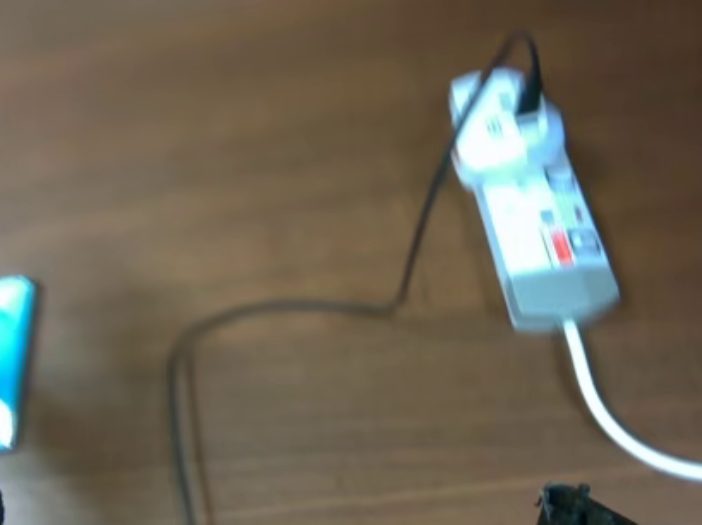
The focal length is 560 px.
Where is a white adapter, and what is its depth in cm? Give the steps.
Location: (510, 160)
Endpoints: (482, 214), (576, 183)
Span in pixels = √((576 - 482)² + (214 - 183)²) = 99 px
True span ≈ 6.7 cm
Depth = focal length × true span / span in pixels = 560 × 6.7 / 99 = 37.9 cm
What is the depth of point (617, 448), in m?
0.327
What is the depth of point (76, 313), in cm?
45.0
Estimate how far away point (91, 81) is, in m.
0.569
